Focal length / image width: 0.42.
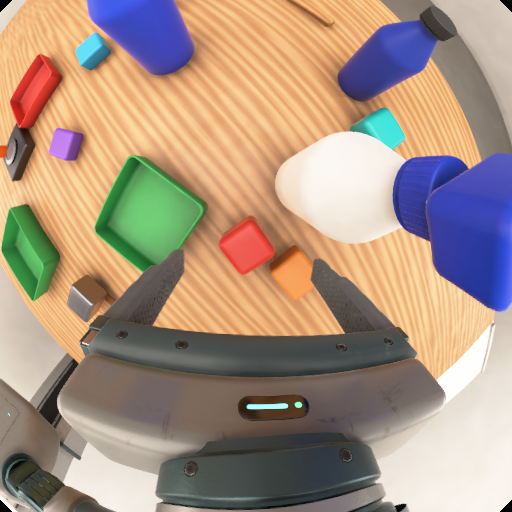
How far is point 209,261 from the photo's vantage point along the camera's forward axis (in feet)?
0.936

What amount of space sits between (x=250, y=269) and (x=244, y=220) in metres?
0.057

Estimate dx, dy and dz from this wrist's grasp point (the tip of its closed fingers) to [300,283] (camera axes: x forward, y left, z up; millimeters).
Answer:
(54, -63, -25)

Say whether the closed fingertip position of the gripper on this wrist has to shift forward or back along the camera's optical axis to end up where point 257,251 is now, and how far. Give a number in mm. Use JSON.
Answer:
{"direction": "forward", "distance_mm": 22}

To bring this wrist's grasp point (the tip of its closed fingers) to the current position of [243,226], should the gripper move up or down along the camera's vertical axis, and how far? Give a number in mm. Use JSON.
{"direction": "up", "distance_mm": 41}

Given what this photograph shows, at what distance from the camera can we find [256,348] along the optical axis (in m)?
0.070

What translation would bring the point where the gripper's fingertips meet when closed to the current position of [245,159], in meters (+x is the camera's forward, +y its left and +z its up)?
(0.035, 0.006, 0.128)

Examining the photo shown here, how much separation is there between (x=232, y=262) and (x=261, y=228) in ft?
0.166

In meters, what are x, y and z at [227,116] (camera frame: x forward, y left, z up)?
(0.223, 0.035, 0.173)

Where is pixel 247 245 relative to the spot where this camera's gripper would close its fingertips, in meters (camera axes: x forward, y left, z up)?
(0.019, 0.002, 0.021)

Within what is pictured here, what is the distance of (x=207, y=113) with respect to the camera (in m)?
0.220

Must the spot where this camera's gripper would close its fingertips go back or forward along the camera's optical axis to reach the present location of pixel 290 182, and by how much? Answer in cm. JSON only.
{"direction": "back", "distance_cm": 5.6}

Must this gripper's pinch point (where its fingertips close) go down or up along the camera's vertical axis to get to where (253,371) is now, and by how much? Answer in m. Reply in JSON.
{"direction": "down", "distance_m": 0.026}

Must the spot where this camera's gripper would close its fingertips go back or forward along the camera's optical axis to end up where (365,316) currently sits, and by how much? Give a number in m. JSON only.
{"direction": "back", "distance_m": 0.096}

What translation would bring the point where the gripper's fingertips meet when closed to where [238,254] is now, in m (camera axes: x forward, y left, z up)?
(0.022, 0.012, 0.011)

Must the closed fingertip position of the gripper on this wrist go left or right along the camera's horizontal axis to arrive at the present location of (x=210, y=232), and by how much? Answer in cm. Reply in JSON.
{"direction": "left", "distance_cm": 5.3}

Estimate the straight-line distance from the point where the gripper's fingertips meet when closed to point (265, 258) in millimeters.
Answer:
31

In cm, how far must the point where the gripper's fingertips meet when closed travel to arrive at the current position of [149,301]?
11.0

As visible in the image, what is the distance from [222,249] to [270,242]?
5.4cm

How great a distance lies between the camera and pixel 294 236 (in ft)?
0.908
